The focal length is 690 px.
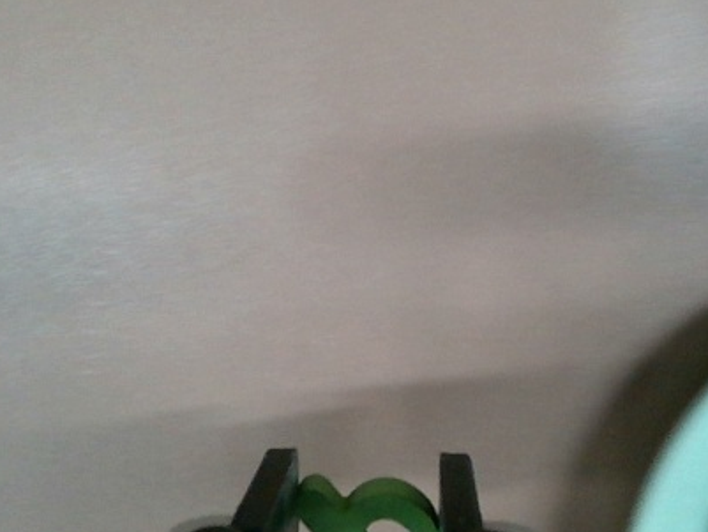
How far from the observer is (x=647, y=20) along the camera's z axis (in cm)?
19.4

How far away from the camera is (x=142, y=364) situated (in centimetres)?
20.9

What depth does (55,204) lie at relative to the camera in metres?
0.205

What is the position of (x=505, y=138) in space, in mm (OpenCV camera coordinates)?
(45, -38, 199)

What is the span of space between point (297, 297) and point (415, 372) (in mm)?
42

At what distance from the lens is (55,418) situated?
0.211 meters

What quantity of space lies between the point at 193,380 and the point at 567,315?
4.50 inches

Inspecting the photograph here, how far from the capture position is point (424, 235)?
7.98 inches

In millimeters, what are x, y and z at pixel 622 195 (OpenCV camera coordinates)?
(81, -21, 200)

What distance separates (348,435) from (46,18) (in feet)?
0.489

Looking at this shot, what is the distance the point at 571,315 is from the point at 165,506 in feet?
0.447

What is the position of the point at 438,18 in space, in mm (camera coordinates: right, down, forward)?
(25, -72, 196)

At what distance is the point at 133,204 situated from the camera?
0.204m

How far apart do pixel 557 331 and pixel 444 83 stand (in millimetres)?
81

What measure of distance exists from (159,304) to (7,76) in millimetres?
78

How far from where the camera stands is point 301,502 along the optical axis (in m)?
0.154

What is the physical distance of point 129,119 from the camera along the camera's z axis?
202 millimetres

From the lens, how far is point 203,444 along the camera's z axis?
0.211m
